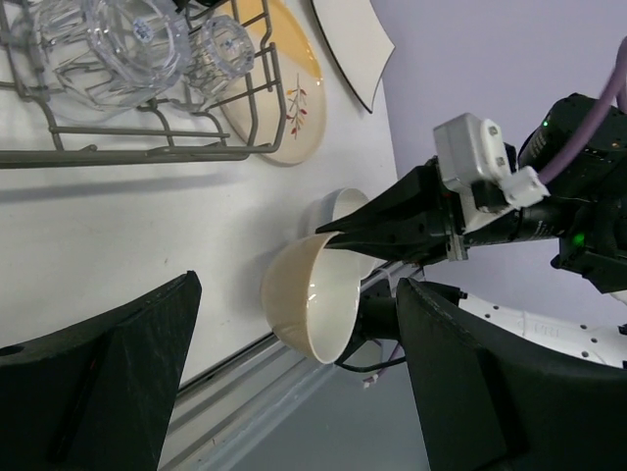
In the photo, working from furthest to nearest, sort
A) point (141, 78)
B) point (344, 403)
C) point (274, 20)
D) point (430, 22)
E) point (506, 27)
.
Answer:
1. point (430, 22)
2. point (506, 27)
3. point (344, 403)
4. point (274, 20)
5. point (141, 78)

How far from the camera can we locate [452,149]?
0.227 m

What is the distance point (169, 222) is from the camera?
343 millimetres

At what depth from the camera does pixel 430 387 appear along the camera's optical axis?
10.8 cm

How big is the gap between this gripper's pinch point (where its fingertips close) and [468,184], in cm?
13.3

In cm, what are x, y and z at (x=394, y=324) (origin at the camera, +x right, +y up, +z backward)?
(11.6, -12.2, -54.3)

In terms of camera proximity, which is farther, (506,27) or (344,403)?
(506,27)

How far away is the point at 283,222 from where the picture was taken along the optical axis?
1.548 ft

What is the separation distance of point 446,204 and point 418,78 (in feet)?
1.887

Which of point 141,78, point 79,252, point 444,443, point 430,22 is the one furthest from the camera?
point 430,22

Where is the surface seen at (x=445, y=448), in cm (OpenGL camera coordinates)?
(3.3, -5.3, -9.5)

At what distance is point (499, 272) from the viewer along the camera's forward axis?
755mm

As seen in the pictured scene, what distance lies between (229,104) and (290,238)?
0.565 feet

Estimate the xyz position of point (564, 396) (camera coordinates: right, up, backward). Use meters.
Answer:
(0.034, -0.021, -0.051)

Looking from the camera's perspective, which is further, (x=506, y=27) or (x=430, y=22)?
(x=430, y=22)

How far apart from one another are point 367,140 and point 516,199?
1.579 feet

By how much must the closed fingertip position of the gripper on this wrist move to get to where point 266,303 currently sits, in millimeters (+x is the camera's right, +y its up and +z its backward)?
(-32, -38, -177)

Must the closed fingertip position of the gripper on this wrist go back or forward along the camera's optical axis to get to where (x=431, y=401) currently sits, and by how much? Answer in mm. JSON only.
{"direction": "back", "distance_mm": 42}

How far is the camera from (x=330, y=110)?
57.7 centimetres

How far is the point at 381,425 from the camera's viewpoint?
24.96 inches

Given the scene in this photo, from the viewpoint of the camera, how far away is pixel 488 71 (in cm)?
68.6

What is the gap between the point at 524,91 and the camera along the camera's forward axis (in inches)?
26.05

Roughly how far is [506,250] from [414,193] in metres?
0.551

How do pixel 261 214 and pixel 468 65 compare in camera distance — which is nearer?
pixel 261 214

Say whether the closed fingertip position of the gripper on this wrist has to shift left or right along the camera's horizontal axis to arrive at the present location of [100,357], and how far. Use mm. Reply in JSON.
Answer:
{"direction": "left", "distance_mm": 39}

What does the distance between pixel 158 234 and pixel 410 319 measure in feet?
0.875

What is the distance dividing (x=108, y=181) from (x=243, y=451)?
294 mm
